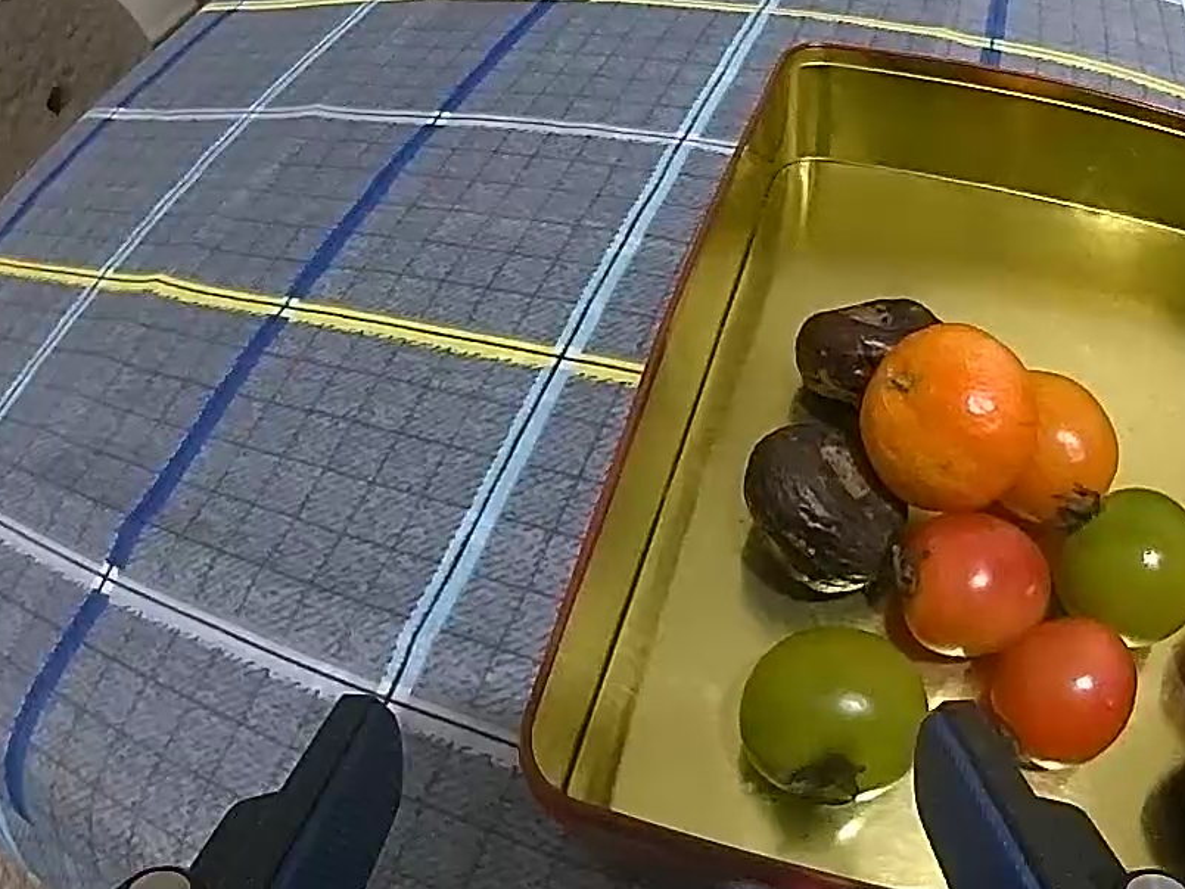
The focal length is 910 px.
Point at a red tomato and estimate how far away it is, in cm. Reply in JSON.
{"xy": [973, 581], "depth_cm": 17.9}
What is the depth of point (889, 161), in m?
0.29
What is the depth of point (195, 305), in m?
0.29
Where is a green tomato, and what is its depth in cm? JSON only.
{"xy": [834, 708], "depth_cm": 16.1}
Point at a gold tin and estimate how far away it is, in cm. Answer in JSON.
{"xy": [1153, 255], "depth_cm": 26.3}
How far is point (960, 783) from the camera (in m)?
0.10
